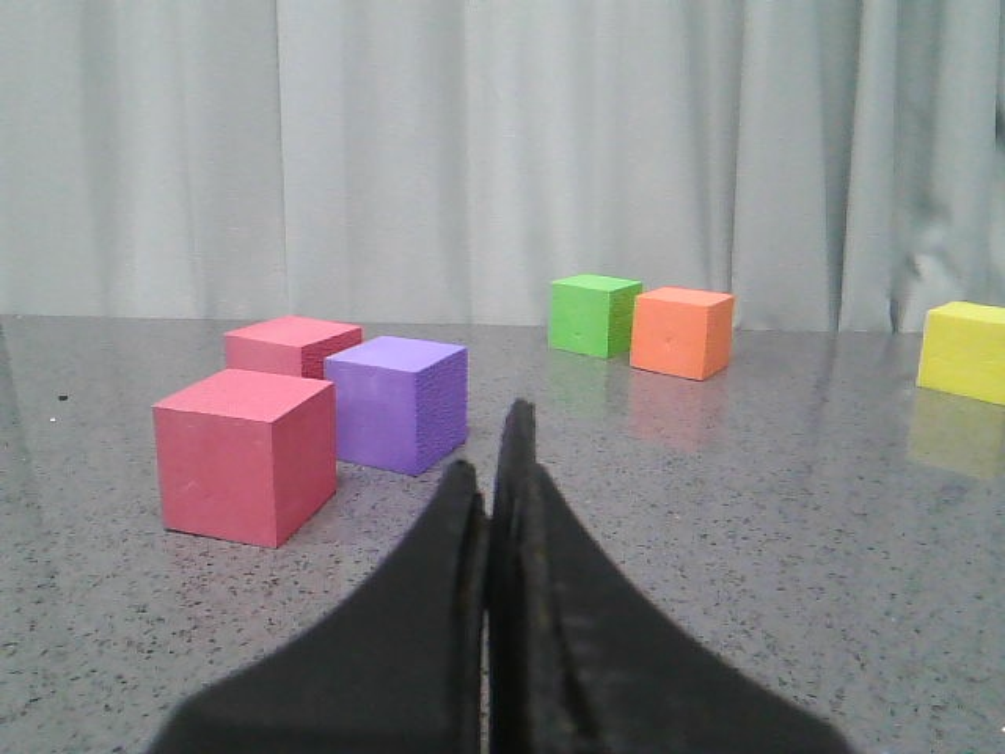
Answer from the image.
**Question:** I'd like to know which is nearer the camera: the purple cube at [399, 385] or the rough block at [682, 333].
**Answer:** the purple cube

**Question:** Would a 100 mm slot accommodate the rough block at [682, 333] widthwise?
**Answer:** yes

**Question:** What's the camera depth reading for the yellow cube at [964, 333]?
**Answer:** approx. 570 mm

